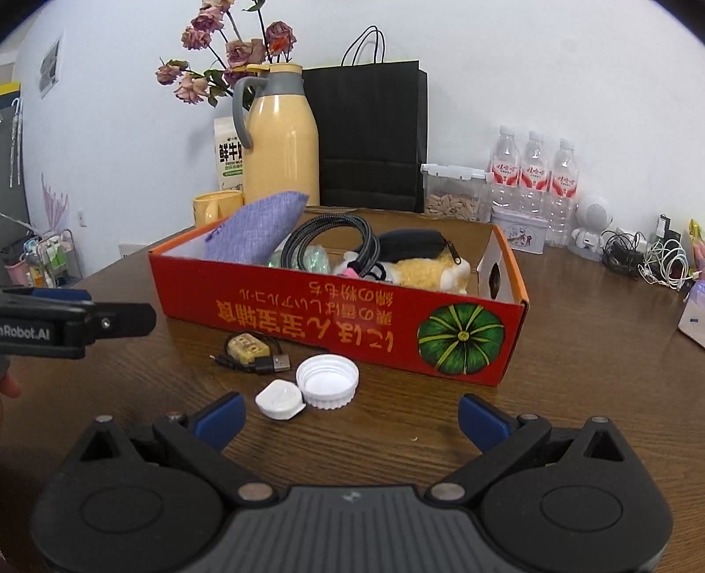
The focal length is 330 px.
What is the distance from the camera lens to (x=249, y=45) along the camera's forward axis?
429 millimetres

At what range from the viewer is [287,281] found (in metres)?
0.23

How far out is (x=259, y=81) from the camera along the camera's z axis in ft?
1.38

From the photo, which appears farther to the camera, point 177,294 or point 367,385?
point 177,294

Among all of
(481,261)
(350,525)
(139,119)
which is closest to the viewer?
(350,525)

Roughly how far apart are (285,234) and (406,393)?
0.17 metres

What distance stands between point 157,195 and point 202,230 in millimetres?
854

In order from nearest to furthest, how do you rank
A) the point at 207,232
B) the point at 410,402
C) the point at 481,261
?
1. the point at 410,402
2. the point at 207,232
3. the point at 481,261

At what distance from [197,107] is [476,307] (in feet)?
3.19

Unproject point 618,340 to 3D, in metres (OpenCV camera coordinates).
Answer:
(0.295, 0.025, 0.276)

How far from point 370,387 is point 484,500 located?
0.580ft

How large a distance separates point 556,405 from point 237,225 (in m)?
0.32

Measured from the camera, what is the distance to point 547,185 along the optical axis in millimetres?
522

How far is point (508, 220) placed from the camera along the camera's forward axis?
50.9 cm

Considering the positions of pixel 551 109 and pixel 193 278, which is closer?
pixel 193 278

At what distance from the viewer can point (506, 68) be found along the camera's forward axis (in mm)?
465

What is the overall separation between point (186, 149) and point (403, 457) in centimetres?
103.0

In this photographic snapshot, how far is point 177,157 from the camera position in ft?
2.75

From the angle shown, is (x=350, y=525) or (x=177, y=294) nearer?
(x=350, y=525)

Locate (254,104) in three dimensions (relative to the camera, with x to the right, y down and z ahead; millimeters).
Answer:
(-169, -366, 455)

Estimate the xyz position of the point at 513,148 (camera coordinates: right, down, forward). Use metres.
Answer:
(0.318, -0.337, 0.530)

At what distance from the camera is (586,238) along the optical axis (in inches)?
20.91

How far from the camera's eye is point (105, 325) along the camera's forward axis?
12.6 centimetres
